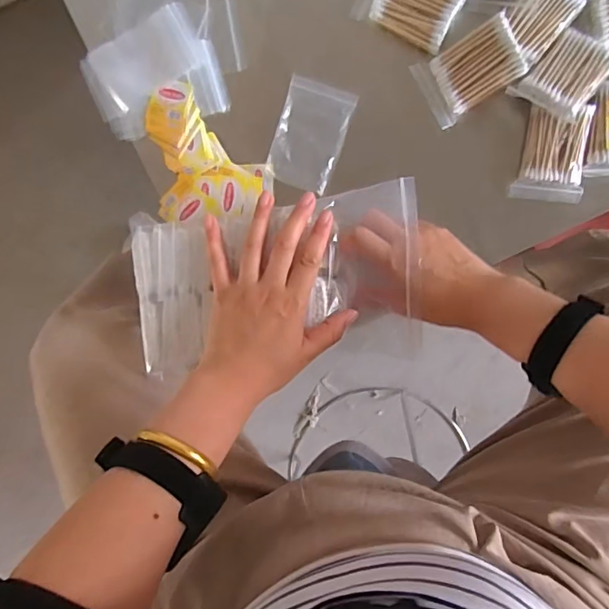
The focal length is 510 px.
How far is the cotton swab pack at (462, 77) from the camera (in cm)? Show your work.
Opposite edges: (426, 102), (519, 45)
Actual size ≈ 9.9 cm
Size in the image = sqrt((519 - 426)^2 + (102 - 45)^2) = 109 px
Distance = focal length * actual size / size in the image = 510 * 9.9 / 109 = 46.3 cm
